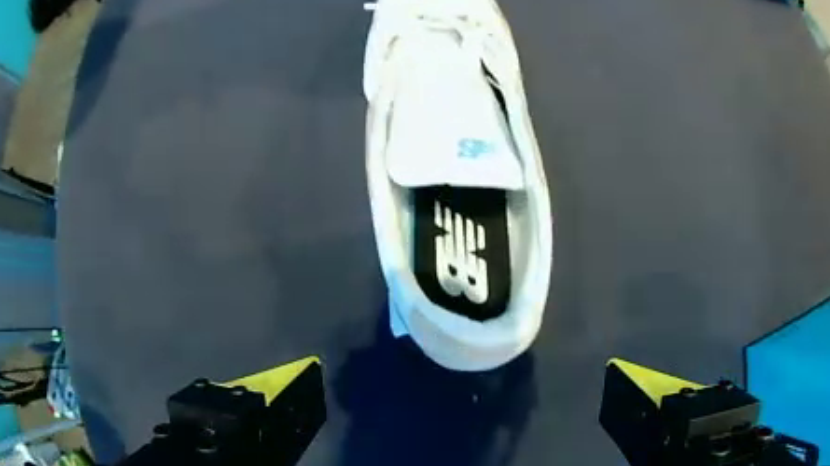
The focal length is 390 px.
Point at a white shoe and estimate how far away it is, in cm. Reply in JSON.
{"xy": [457, 179], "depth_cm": 17.5}
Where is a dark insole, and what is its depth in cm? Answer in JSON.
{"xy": [461, 222], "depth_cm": 23.0}
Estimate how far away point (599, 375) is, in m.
0.263
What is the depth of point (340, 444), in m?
0.240
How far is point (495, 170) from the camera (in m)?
0.180
